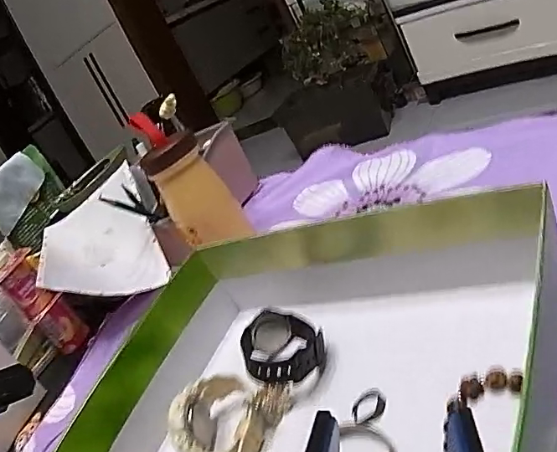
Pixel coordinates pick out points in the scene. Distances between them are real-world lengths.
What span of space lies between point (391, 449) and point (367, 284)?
137 mm

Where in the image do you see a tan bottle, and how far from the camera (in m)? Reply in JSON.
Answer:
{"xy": [192, 191], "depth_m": 0.516}

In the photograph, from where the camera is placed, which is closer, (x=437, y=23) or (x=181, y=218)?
(x=181, y=218)

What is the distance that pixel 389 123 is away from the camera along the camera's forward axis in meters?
1.91

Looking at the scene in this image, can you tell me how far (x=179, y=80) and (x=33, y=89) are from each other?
1.97m

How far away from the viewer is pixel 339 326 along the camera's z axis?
362 millimetres

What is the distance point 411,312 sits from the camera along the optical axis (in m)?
0.33

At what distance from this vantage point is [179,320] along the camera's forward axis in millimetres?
393

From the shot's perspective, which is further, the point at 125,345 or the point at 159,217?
the point at 159,217

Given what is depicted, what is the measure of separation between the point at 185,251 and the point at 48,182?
0.34 meters

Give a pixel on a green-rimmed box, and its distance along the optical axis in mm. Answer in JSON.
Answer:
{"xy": [372, 233], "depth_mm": 331}

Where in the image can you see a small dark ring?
(369, 404)

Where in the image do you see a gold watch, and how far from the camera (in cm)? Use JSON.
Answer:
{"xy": [217, 425], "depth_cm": 34.1}

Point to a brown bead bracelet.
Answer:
[489,383]

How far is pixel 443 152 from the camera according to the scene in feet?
1.69

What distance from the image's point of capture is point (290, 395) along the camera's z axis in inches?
12.89

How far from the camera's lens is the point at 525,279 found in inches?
11.67

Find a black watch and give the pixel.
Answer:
(284,350)

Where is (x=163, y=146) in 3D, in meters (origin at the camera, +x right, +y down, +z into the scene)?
(-0.118, -0.082, 0.513)

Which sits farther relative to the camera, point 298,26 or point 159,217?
point 298,26

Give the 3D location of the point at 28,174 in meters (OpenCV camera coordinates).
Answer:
(-0.395, -0.089, 0.737)

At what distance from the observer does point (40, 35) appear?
283.2 cm

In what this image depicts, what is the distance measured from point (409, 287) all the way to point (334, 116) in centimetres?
162.5
